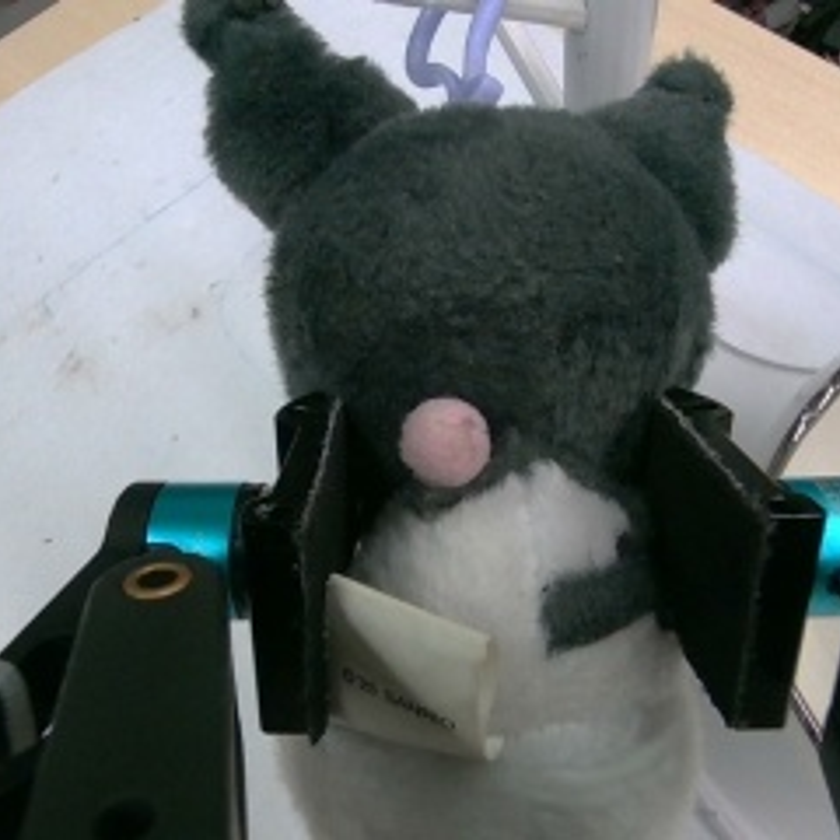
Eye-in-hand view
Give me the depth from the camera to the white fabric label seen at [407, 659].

0.076 metres

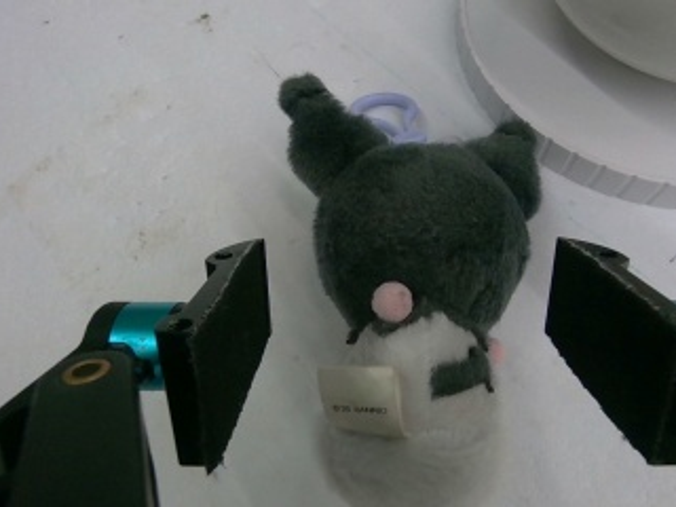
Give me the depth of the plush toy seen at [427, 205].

0.117 metres

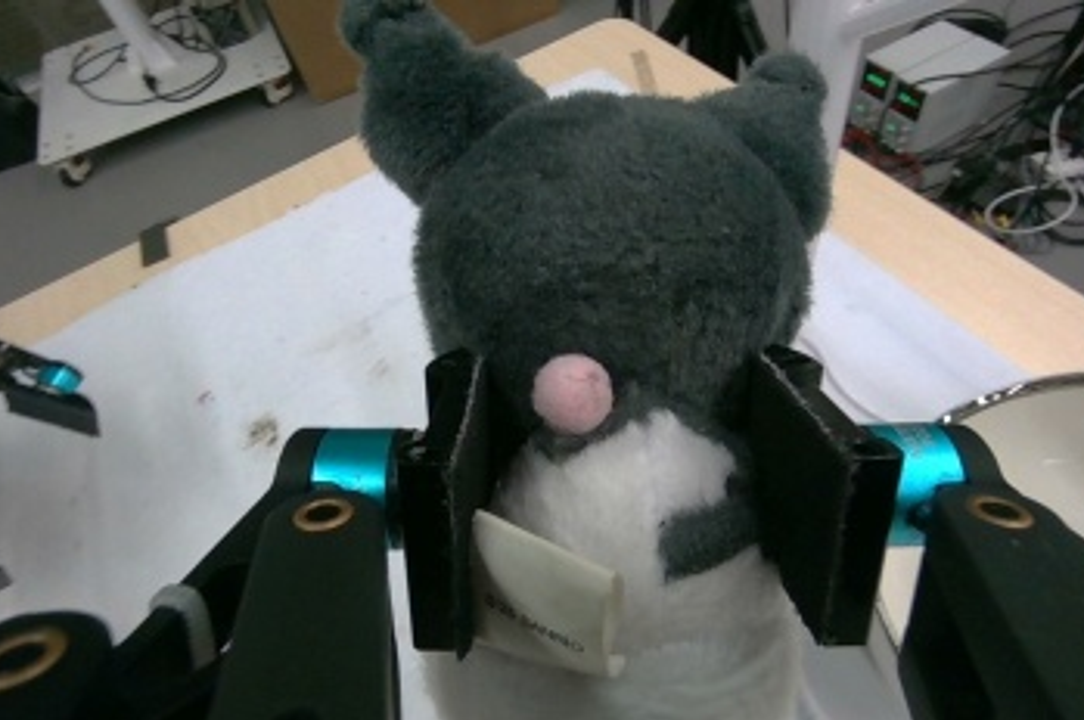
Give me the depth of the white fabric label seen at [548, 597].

0.077 metres

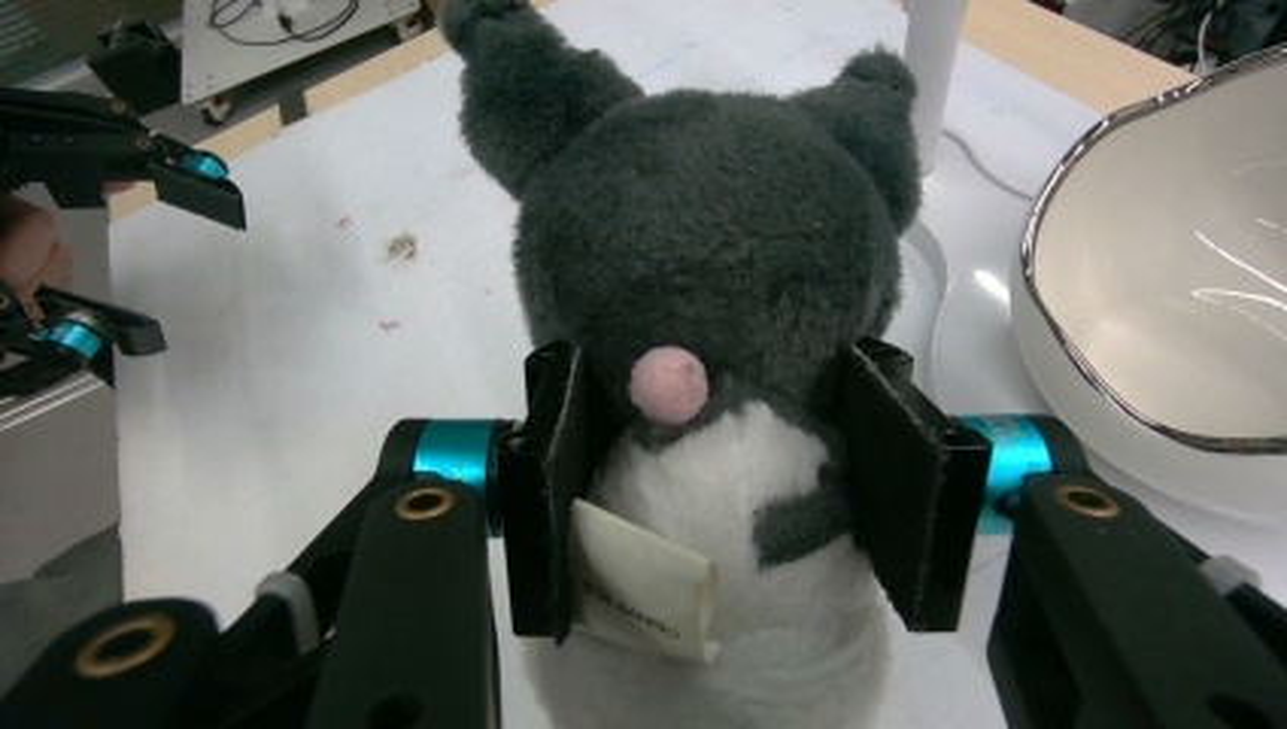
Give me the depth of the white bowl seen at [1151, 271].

0.240 metres

